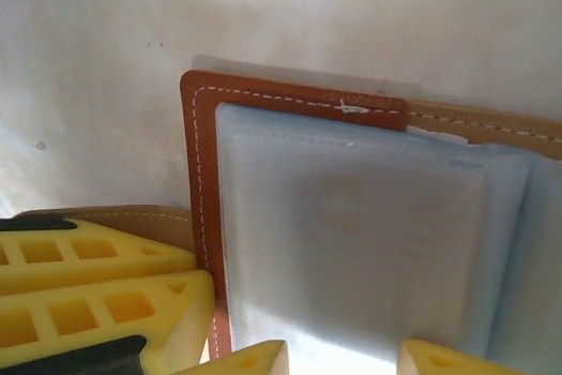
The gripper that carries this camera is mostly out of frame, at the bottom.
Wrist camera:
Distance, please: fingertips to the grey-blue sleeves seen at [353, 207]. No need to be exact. 34 mm.
